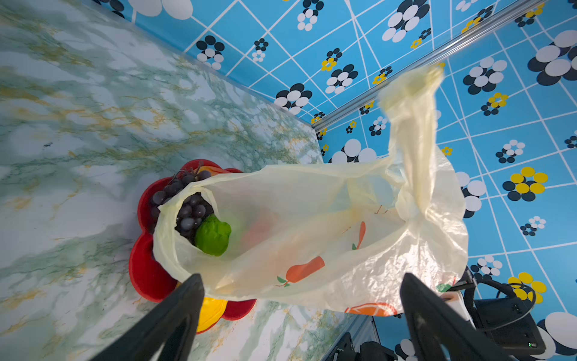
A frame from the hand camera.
Query: Please tell me the depth of the surface at x=293, y=336 as seen from the camera.
Result: Around 455 millimeters.
Query: What's the distance to the surface at x=173, y=316 from the camera position?
Result: Around 72 millimeters.
Query: Of the two, the surface at x=68, y=53 and the surface at x=83, y=344, which one is farther back?
Result: The surface at x=68, y=53.
Query: Please tell me the depth of the surface at x=248, y=24 as seen from the camera.
Result: Around 492 millimeters.
Query: How far apart are the surface at x=293, y=336 and the surface at x=130, y=52 in real space, point to point?
Result: Around 639 millimeters.
Query: Am I right that the surface at x=526, y=20 is closer to the camera than the surface at x=130, y=52, or not? Reply YES or NO.
Result: NO.
